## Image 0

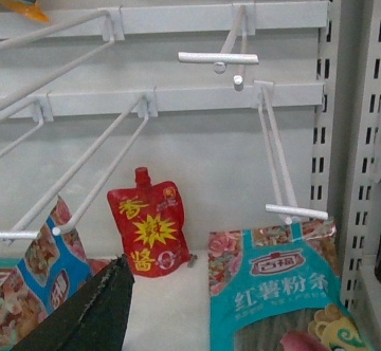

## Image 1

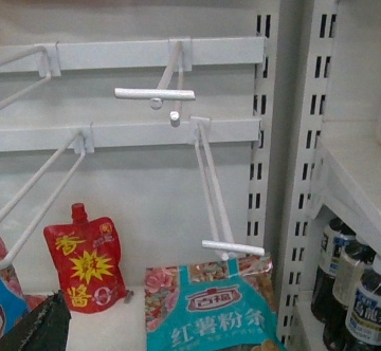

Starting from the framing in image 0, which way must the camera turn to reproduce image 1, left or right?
Right
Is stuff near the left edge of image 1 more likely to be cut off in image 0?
No
